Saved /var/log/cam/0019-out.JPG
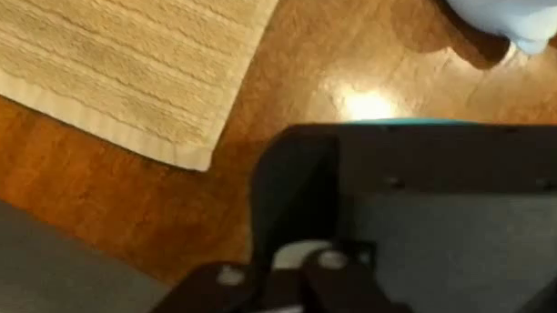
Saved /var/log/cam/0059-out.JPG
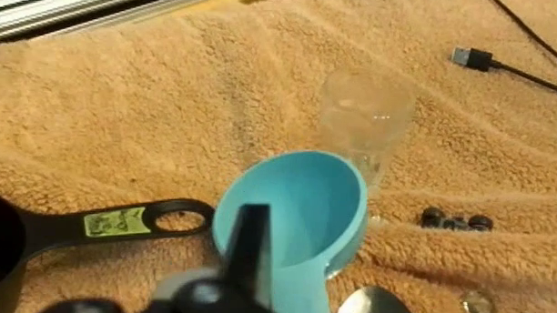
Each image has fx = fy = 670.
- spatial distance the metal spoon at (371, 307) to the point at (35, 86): 26.2 cm
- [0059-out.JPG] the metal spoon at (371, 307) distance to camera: 30.4 cm
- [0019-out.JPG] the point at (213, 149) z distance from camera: 38.3 cm
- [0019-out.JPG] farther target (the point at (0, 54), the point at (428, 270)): the point at (0, 54)
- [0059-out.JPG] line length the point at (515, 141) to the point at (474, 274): 14.8 cm
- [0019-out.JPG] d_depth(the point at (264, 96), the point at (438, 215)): 25.6 cm
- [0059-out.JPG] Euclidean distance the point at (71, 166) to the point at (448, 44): 30.9 cm
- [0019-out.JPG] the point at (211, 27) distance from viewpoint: 38.1 cm
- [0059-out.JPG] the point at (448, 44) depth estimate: 53.2 cm
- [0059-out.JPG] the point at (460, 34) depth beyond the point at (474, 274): 23.4 cm
